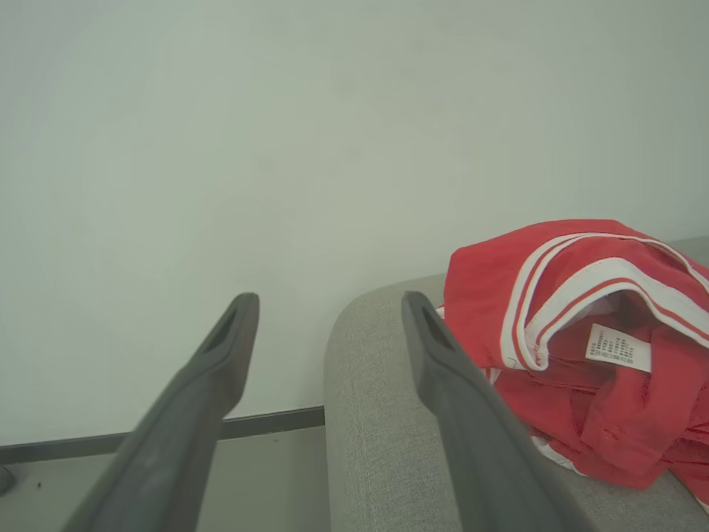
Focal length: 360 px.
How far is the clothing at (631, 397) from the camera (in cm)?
20.6
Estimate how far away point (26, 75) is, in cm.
40.2
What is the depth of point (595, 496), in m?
0.21
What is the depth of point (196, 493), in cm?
6.8
